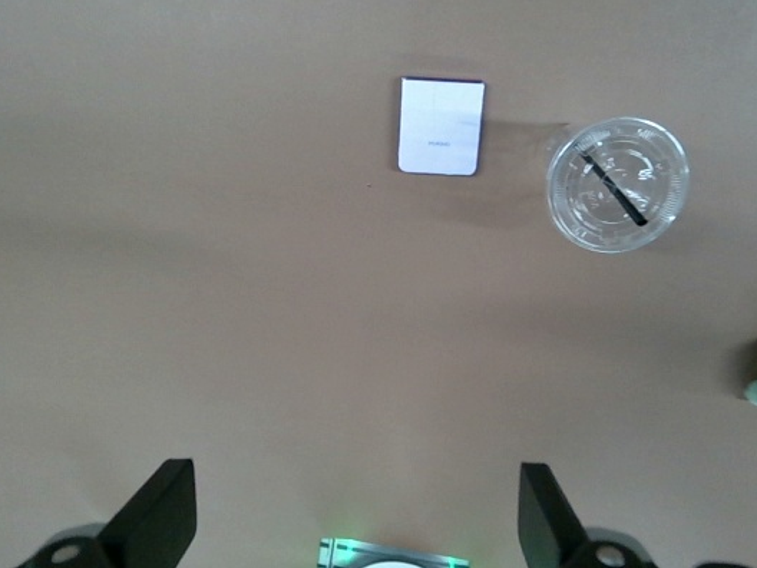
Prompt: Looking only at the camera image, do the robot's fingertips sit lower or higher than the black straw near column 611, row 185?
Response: lower

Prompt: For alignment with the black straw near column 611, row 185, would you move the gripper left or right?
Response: right

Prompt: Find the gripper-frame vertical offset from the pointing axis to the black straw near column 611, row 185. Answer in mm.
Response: 96mm up

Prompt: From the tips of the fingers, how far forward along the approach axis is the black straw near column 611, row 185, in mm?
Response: 244mm

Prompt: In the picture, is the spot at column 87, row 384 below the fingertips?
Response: no

